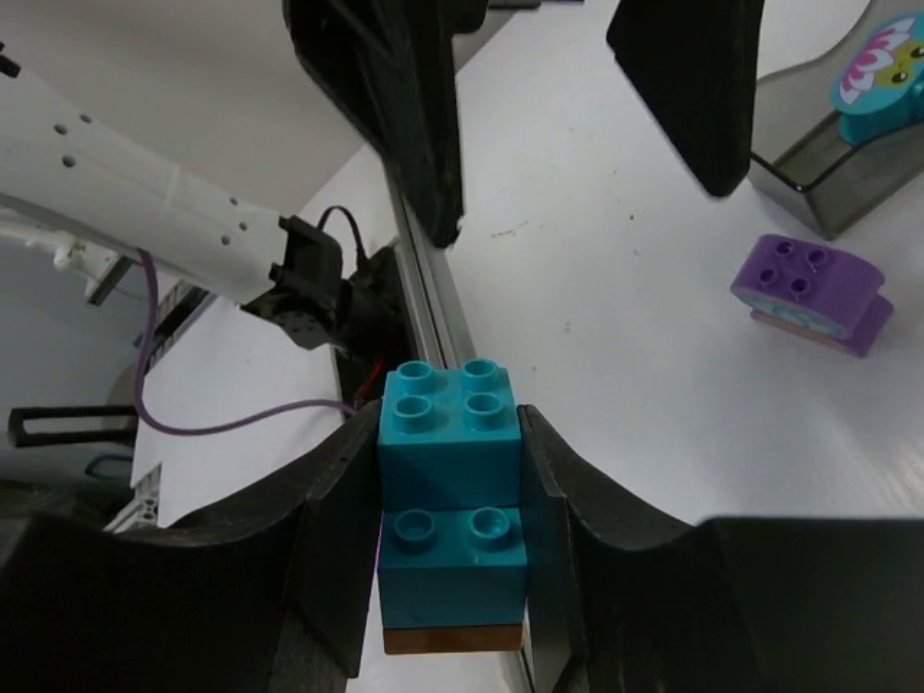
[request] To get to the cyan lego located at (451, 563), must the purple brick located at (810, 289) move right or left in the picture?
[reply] left
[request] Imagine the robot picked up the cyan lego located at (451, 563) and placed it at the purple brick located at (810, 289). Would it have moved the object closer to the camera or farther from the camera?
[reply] farther
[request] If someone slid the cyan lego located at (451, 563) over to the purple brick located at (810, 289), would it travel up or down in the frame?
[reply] up
